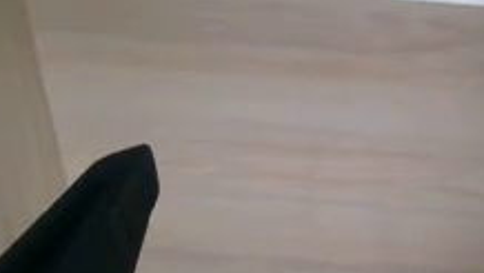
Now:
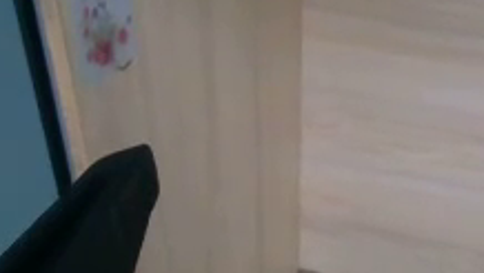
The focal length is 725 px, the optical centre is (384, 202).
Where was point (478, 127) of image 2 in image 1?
[244, 134]
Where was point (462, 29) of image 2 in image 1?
[205, 36]
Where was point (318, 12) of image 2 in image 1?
[46, 32]
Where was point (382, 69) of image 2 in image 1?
[131, 86]
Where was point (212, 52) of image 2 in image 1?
out of view
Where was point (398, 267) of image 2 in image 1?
out of view
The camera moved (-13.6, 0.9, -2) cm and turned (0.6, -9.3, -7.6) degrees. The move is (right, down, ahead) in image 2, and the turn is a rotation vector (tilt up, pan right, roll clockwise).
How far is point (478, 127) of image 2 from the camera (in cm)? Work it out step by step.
Same point in image 1: (244, 134)
Lens distortion: small
Without the rotation = (244, 134) rotated by (-0.6, 9.3, 7.6) degrees = (373, 133)
Parallax in x = 373 - 478 = -105 px
Pixels from centre = 373 - 384 = -11 px
Depth = (focal length · move right - pixels from centre · move ahead) / parallax = (725 · (-13.6) - (-11) · (-2)) / (-105) = (-9860 - 22) / (-105) = -9882 / (-105) = 94.1 cm
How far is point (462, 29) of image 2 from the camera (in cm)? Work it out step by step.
Same point in image 1: (205, 36)
Lens distortion: small
Without the rotation = (205, 36) rotated by (-0.6, 9.3, 7.6) degrees = (348, 34)
Parallax in x = 348 - 462 = -114 px
Pixels from centre = 348 - 384 = -36 px
Depth = (focal length · move right - pixels from centre · move ahead) / parallax = (725 · (-13.6) - (-36) · (-2)) / (-114) = (-9860 - 72) / (-114) = -9932 / (-114) = 87.1 cm
